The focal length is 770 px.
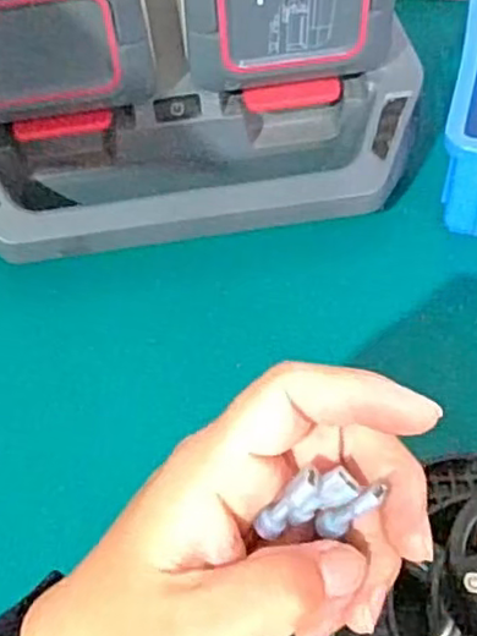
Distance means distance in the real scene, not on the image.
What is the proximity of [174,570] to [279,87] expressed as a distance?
0.302 metres

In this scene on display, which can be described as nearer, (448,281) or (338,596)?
(338,596)

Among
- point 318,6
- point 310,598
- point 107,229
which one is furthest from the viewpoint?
point 107,229

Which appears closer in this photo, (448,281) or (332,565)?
(332,565)

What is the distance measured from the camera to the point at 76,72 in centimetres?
39.4

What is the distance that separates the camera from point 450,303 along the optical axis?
1.416ft

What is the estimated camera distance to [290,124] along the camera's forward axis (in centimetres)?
45.9

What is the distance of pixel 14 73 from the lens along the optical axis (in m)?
0.390

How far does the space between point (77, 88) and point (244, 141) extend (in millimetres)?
104

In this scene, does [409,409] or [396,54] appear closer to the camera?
[409,409]

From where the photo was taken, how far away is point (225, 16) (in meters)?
0.382

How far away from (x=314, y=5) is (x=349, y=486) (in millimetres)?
268

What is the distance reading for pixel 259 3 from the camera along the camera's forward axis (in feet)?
1.249

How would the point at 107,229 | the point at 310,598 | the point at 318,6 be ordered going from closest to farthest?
the point at 310,598 < the point at 318,6 < the point at 107,229

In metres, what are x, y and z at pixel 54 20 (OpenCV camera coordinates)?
(-0.092, -0.149, 0.374)

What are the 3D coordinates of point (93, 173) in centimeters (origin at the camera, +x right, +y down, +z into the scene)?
(-8.7, -8.7, 45.2)

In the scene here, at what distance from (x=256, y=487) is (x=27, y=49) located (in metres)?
0.273

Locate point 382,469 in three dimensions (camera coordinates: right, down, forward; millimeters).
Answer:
(41, 43, 221)

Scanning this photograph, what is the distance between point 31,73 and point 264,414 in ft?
0.865

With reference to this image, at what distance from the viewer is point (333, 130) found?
18.05 inches

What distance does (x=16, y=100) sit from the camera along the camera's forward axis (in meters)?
0.400

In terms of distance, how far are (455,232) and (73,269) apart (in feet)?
0.752

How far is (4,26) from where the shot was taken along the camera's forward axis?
372 mm
